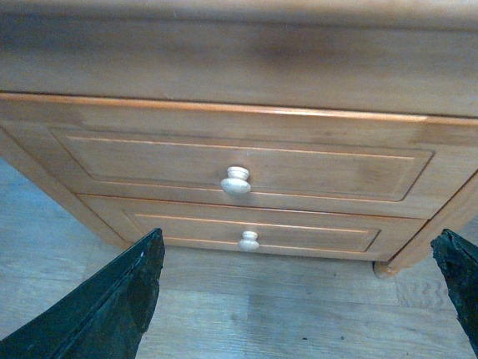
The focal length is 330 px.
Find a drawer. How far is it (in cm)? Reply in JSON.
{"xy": [189, 225], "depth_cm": 39.0}
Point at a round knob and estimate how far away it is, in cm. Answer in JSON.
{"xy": [236, 185], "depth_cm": 25.6}
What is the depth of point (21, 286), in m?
0.54
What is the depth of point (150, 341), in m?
0.50
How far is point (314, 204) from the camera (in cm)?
31.4
